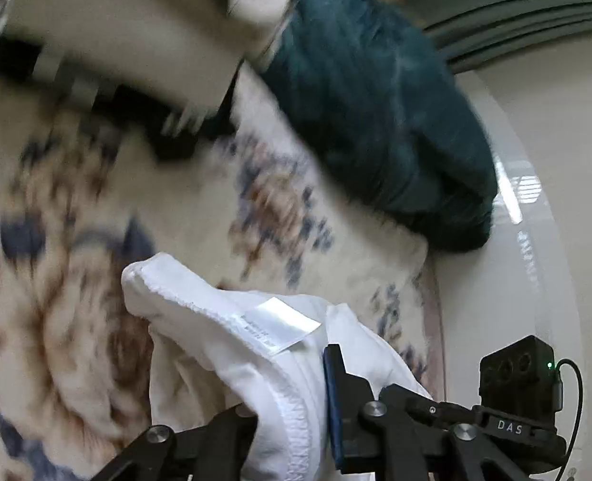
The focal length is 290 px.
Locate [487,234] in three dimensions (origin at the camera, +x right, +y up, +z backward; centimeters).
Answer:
(58.0, 3.4, -75.0)

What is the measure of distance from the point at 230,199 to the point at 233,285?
10.5 centimetres

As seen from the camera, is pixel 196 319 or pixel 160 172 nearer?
pixel 196 319

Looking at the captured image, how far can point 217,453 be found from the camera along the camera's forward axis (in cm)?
5.7

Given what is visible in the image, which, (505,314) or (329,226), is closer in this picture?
(329,226)

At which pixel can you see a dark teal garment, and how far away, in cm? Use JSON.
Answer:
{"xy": [377, 119], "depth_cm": 47.2}

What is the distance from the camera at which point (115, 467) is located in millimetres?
44

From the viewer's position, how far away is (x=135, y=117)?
25.6 centimetres

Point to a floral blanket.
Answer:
(43, 262)

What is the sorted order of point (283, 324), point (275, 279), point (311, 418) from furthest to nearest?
point (275, 279), point (283, 324), point (311, 418)

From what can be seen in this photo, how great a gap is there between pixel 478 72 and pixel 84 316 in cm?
185.5

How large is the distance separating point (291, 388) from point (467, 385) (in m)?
0.876

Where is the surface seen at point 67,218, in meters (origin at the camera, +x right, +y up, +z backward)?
(-0.198, 0.027, -0.195)

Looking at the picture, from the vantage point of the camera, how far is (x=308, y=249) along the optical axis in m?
0.419

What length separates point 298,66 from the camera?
466 millimetres

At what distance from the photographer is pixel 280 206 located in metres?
0.403

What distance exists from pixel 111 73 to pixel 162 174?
0.126 metres

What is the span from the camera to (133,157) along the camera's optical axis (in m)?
0.262

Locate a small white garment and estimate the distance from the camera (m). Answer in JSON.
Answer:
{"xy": [229, 333], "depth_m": 0.089}

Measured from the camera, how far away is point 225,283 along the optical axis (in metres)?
0.304
